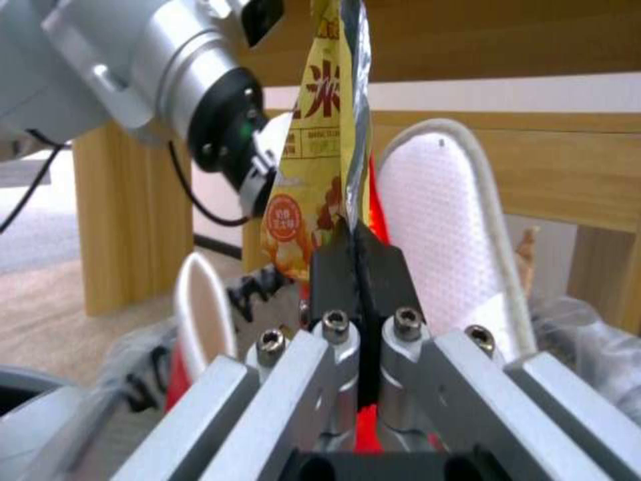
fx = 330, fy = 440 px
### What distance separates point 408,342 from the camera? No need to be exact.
9 centimeters

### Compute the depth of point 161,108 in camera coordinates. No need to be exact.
24 centimeters

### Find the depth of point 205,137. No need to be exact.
23 centimeters

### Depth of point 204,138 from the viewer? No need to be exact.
23 centimeters

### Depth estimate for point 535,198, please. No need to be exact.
37 centimeters

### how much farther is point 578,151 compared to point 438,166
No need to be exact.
15 centimeters

